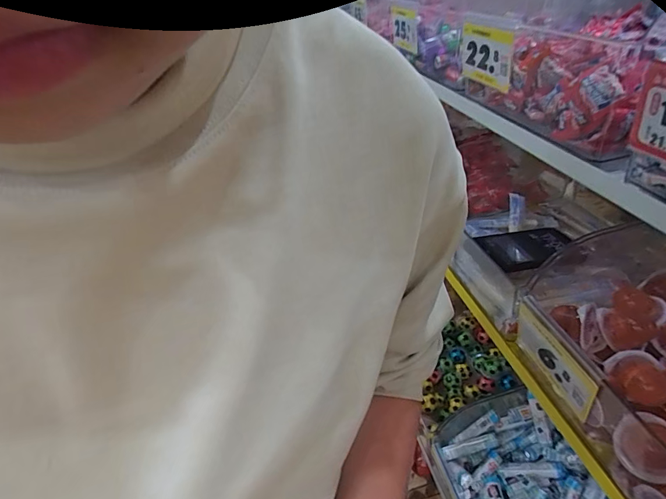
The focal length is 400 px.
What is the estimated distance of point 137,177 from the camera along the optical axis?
0.155 m

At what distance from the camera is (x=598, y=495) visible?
461 millimetres

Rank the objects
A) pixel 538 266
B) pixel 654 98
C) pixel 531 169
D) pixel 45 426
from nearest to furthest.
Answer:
1. pixel 45 426
2. pixel 654 98
3. pixel 538 266
4. pixel 531 169

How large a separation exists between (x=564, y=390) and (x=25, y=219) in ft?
1.392

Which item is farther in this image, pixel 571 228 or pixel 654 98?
pixel 571 228

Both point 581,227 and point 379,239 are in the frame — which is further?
point 581,227

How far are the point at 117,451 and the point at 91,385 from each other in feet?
0.127

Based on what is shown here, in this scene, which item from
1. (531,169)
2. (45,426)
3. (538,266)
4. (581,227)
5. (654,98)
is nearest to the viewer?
(45,426)

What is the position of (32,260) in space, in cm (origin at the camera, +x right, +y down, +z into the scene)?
(-11.0, 0.4, 14.5)

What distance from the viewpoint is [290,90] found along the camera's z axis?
18.0 centimetres

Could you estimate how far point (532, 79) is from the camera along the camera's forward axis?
390 millimetres

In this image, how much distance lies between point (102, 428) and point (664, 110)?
382mm

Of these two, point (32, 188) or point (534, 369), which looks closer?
point (32, 188)

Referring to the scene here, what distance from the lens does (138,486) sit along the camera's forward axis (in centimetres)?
19.6

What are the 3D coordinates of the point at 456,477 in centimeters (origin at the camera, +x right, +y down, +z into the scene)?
(15.5, 28.7, 49.7)

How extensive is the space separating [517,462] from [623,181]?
39.3cm

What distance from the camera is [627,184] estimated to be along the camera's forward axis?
31.3 centimetres

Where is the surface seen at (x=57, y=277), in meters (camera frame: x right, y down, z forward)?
(-0.105, 0.011, 0.151)

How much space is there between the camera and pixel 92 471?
187 mm

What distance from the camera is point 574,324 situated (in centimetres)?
38.9

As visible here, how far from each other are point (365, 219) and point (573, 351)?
254 mm

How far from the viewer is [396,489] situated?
1.118 ft

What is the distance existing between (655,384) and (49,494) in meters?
0.439
